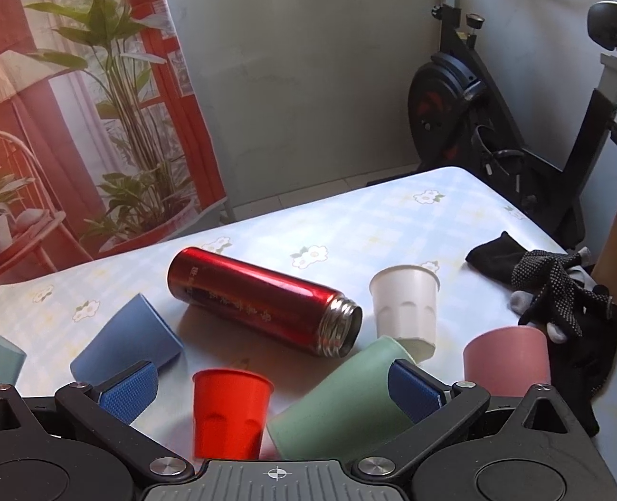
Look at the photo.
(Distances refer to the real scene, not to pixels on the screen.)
Pixel 309,489 and pixel 497,198 sit about 52.8cm from each other.
In camera coordinates, pixel 180,389 has a depth of 30.4cm.
The photo places pixel 502,54 at a depth of 102.8cm.
In camera coordinates, pixel 273,185 has a depth of 152.8cm.
The depth of pixel 497,198 is 47.9cm.
Taking depth into account, pixel 502,54 and pixel 180,389 are 140.7cm apart.
Weighing pixel 309,489 against pixel 290,33 for camera distance, the nearer is pixel 309,489.
